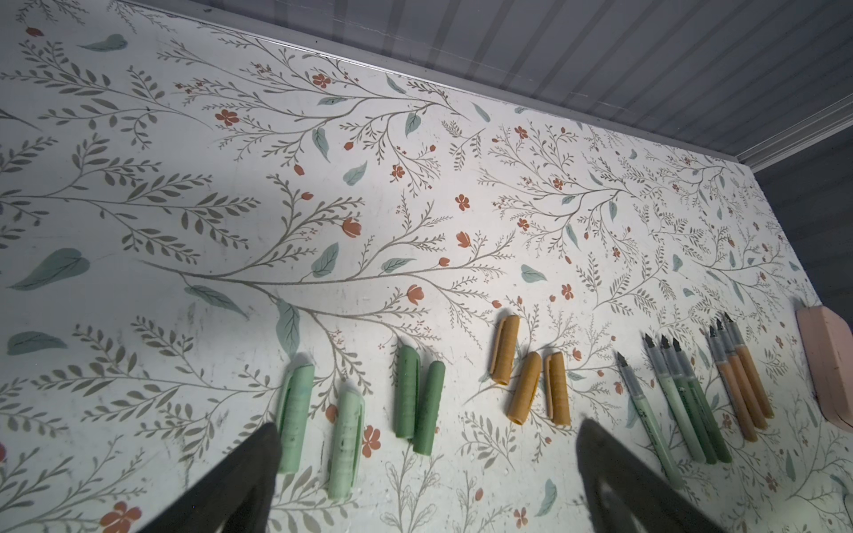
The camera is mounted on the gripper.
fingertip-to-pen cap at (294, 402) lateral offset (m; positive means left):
0.08
